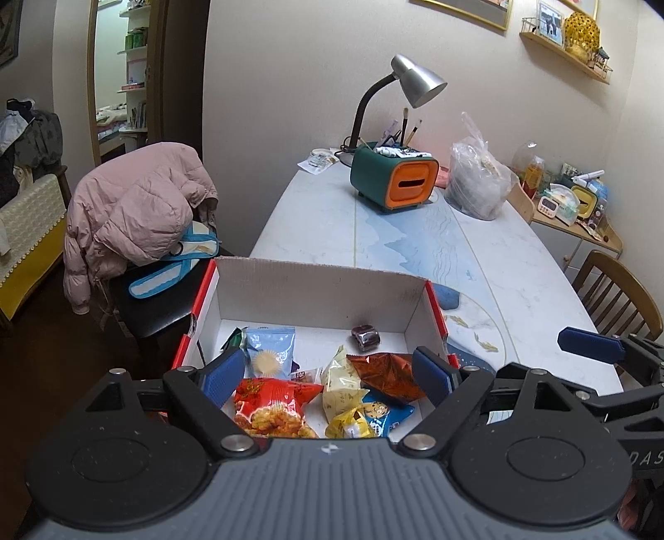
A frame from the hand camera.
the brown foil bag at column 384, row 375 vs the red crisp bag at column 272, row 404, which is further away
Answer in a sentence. Comparing the brown foil bag at column 384, row 375 with the red crisp bag at column 272, row 404, the object at greater depth is the brown foil bag.
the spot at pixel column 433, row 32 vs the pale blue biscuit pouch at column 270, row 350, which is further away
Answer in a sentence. Comparing the spot at pixel column 433, row 32 with the pale blue biscuit pouch at column 270, row 350, the object at greater depth is the spot at pixel column 433, row 32.
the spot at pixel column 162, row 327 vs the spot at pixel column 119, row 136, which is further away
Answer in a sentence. Comparing the spot at pixel column 162, row 327 with the spot at pixel column 119, row 136, the object at greater depth is the spot at pixel column 119, row 136.
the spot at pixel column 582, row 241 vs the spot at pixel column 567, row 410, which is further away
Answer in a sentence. Comparing the spot at pixel column 582, row 241 with the spot at pixel column 567, row 410, the object at greater depth is the spot at pixel column 582, row 241.
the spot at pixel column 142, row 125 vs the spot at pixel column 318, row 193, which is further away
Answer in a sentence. Comparing the spot at pixel column 142, row 125 with the spot at pixel column 318, row 193, the object at greater depth is the spot at pixel column 142, row 125.
